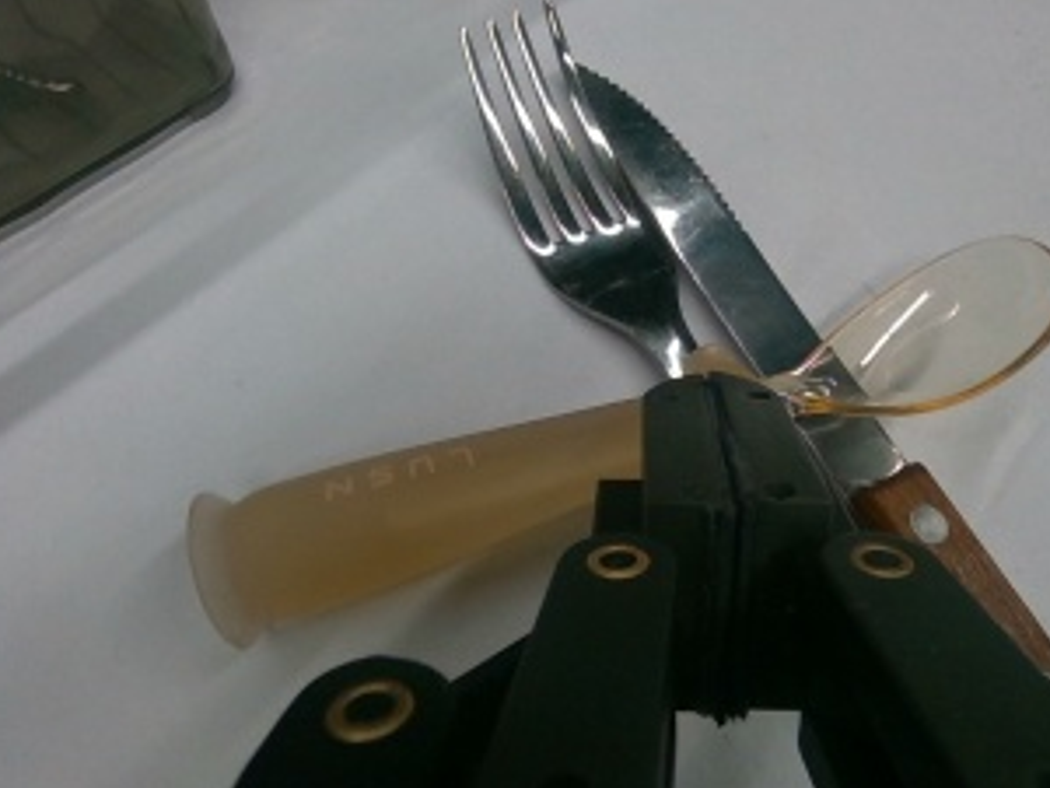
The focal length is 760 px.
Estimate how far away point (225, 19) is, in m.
0.16
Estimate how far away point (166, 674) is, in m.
0.10
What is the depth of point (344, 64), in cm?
15.8
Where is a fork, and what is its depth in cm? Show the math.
Location: (596, 250)
Edges: (520, 226), (621, 178)
Span in pixels = sqrt((621 - 520)**2 + (226 - 178)**2) = 112 px
Real span ~ 2.2 cm
Distance from the camera = focal length * real span / span in pixels = 760 * 2.2 / 112 = 14.9 cm
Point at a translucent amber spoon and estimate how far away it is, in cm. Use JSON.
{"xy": [306, 548], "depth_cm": 10.4}
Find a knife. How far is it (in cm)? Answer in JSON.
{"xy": [890, 488], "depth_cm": 11.5}
